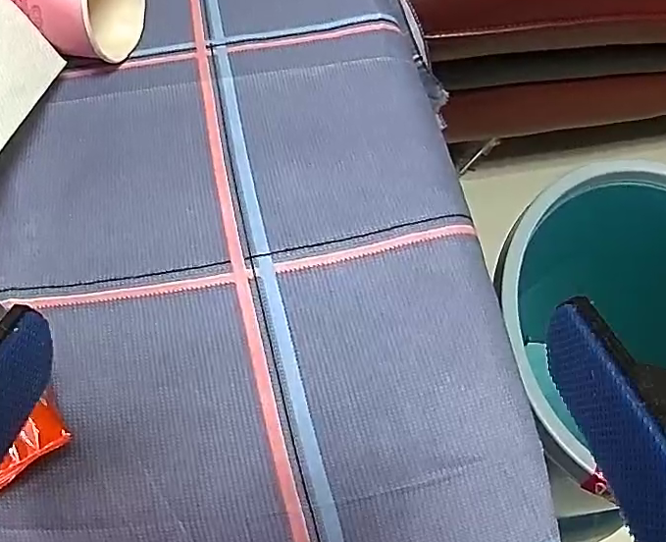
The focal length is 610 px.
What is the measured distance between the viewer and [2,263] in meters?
0.25

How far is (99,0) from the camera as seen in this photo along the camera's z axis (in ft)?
0.99

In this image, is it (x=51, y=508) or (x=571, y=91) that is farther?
(x=571, y=91)

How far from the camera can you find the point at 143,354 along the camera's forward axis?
24.0 centimetres

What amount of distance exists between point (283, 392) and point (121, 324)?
0.244 feet

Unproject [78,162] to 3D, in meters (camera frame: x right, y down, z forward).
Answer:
(-0.130, -0.052, 0.285)

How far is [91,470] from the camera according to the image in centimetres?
21.4

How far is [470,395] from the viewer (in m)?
0.24

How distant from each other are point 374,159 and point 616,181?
188mm

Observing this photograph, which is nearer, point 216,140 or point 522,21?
point 216,140

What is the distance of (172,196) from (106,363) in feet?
0.29

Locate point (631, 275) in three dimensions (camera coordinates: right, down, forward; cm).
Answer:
(23.1, 1.3, 42.9)

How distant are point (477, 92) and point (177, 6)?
0.44 metres

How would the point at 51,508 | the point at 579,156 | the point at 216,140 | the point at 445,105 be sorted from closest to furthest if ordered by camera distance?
the point at 51,508, the point at 216,140, the point at 445,105, the point at 579,156

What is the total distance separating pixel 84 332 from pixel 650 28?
711 mm

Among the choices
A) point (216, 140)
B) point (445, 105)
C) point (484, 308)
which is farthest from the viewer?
point (445, 105)

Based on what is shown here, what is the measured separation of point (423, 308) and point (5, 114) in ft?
0.70

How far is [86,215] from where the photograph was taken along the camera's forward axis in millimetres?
270

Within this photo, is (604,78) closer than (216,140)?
No

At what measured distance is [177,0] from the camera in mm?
354

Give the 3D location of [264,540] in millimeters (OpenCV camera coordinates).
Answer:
(-23, 101, 207)

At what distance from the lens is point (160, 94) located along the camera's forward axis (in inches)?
12.23

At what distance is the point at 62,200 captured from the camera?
273 mm
